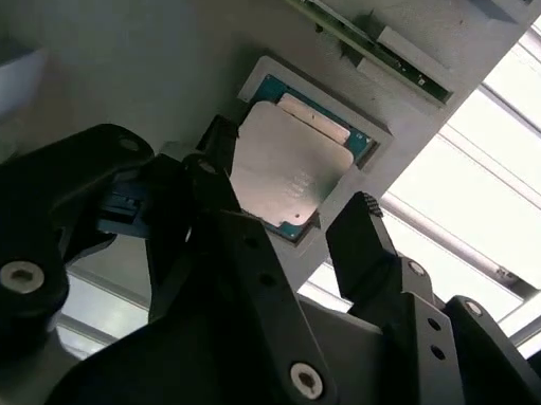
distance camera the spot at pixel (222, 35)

0.147 m

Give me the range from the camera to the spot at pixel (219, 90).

0.157 m

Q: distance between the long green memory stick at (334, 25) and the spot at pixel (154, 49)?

0.066 m

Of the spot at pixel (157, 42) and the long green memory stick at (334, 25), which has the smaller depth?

the long green memory stick at (334, 25)

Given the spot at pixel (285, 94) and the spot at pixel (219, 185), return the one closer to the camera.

the spot at pixel (219, 185)

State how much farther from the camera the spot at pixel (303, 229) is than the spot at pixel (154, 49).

0.027 m

